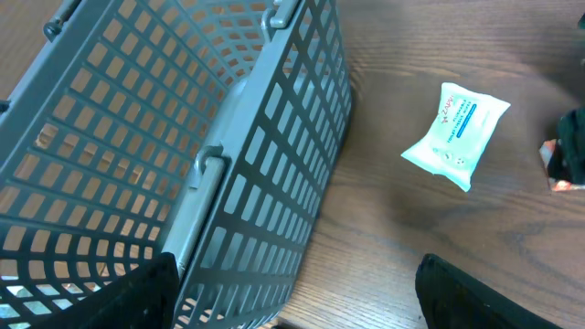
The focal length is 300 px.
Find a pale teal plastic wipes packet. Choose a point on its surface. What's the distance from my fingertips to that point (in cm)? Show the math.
Where the fingertips would meet: at (291, 269), depth: about 9.5 cm
Pale teal plastic wipes packet: at (448, 151), depth: about 36.4 cm
Forward = object depth - fingertip depth = 36.4 - 9.5 = 26.9 cm
Right of the fingertips: about 19.0 cm
Down from the fingertips: about -5.0 cm
Straight-line distance = sqrt(forward^2 + right^2 + down^2) = sqrt(26.9^2 + 19.0^2 + (-5.0)^2) = 33.3 cm
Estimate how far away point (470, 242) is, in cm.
34.2
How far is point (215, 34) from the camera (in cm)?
44.2
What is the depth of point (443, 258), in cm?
34.7
